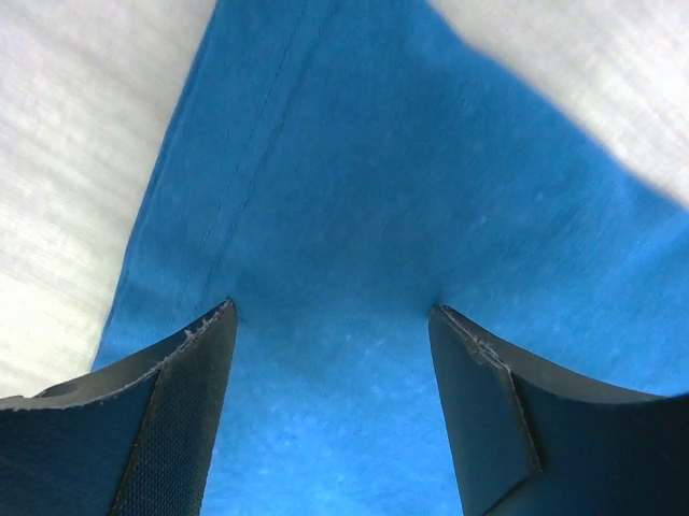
Q: Estimate the camera's range to pixel (83, 444).
A: Its depth is about 2.3 in.
Q: Tell me if pixel (641, 126) is farther away than pixel (382, 436). Reply YES or NO.
A: NO
Q: Pixel (399, 291) is how far from the camera?
A: That's 6.1 in.
Q: How far off is pixel (94, 273) from whoever took this picture?
A: Pixel (94, 273) sits about 5.7 in away.
